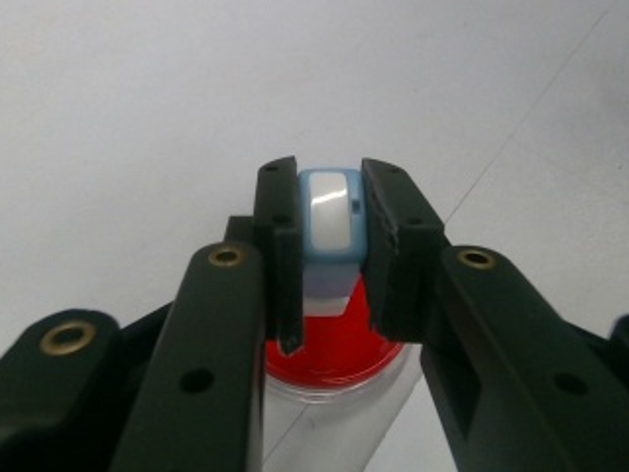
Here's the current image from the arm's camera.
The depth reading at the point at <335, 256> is 10.0 cm.
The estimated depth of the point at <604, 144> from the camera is 25.1 cm.
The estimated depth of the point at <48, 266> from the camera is 17.0 cm.
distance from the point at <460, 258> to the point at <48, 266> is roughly 16.3 cm
